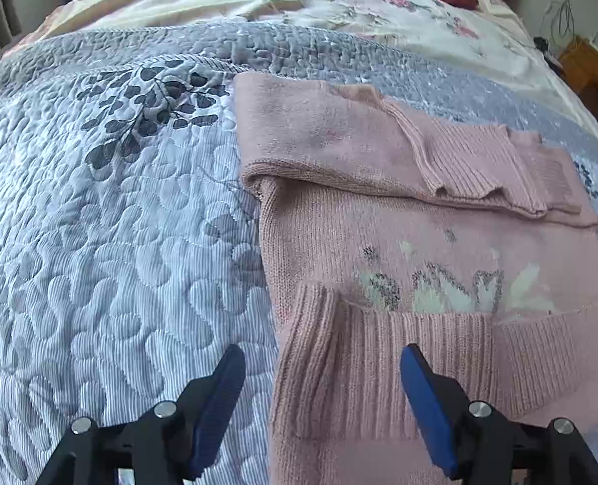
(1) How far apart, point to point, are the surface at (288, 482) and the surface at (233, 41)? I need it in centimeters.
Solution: about 43.3 centimeters
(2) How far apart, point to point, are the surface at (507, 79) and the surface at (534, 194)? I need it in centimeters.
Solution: about 42.4 centimeters
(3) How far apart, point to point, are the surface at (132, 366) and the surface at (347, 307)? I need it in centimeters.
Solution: about 12.4 centimeters
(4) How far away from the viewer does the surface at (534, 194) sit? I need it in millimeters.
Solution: about 267 millimeters
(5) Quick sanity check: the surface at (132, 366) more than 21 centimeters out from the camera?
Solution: no
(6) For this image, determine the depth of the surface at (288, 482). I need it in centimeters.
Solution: about 11.0 centimeters
